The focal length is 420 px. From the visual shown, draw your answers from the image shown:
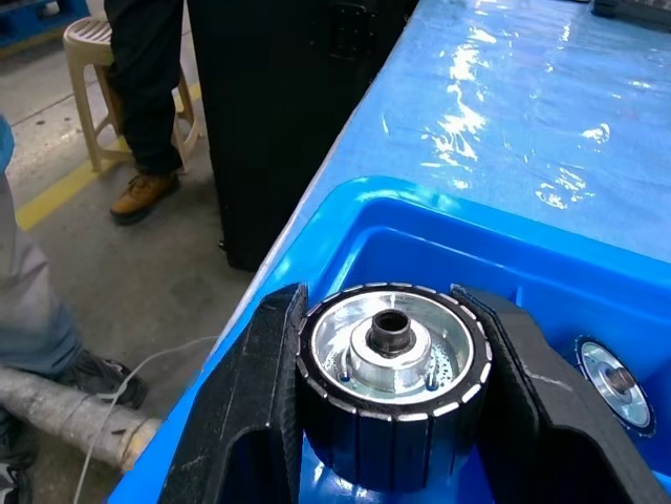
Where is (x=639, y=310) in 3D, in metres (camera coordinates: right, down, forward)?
(0.098, 0.018, 0.131)

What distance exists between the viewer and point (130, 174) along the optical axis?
54.84 inches

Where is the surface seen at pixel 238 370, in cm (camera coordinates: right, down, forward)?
(-1.5, 1.9, 6.7)

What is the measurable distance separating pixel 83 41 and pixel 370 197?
1.27 meters

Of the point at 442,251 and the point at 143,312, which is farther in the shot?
the point at 143,312

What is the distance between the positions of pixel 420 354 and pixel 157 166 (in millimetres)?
1353

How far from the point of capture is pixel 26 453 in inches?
30.31

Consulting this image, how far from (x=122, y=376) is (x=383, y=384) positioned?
938mm

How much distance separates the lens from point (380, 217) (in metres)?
0.15

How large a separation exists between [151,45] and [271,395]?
1.15m

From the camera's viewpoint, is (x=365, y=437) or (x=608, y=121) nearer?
(x=365, y=437)

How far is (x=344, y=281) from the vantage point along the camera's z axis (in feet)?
0.45

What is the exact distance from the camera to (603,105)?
0.37 metres

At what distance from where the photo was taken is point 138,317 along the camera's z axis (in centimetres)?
100.5

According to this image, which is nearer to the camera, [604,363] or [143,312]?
[604,363]

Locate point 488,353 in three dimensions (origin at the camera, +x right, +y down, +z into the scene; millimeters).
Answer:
(27, 17, 72)

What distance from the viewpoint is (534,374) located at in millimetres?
64

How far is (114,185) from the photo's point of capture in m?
1.35

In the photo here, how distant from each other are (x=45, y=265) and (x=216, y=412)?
33.24 inches

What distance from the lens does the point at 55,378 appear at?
0.80 m

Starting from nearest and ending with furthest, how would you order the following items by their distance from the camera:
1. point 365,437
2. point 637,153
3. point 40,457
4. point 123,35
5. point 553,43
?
point 365,437
point 637,153
point 553,43
point 40,457
point 123,35

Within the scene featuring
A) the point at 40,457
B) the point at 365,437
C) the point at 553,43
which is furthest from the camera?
the point at 40,457
